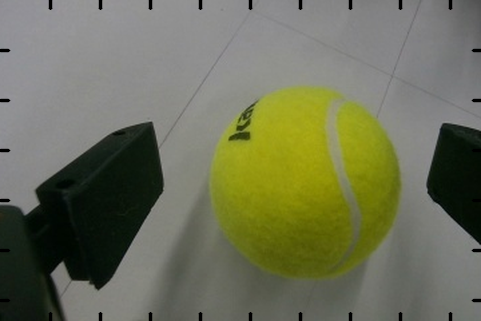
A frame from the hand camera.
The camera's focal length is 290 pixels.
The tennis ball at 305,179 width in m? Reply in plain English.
Side to side, the width of the tennis ball at 305,179 is about 0.059 m.
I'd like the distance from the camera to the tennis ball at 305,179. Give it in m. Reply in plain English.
The estimated depth of the tennis ball at 305,179 from the camera is 0.076 m.
